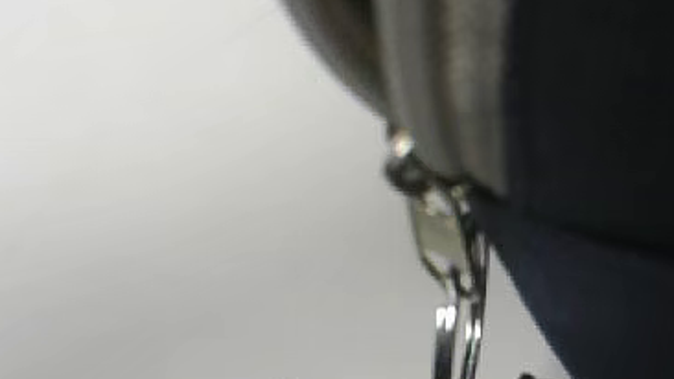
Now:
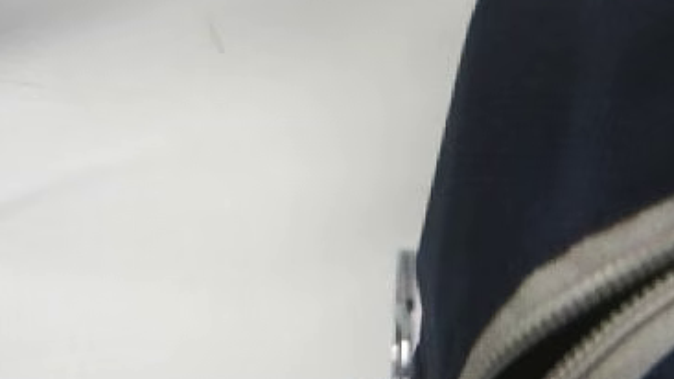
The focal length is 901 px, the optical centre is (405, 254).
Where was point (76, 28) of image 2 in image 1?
out of view
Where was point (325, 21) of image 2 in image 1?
out of view
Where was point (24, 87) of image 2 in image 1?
out of view
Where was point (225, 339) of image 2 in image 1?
out of view
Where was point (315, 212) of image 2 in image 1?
out of view
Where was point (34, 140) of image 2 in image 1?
out of view
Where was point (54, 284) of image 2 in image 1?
out of view
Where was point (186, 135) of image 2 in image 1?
out of view
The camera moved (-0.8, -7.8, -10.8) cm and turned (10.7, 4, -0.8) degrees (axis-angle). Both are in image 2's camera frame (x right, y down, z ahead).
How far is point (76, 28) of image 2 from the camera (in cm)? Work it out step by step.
Match in image 1: out of view, so can't triangulate
Estimated depth ~ 50.0 cm
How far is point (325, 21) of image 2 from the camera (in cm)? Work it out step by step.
Match in image 1: out of view, so can't triangulate
Estimated depth ~ 48.0 cm
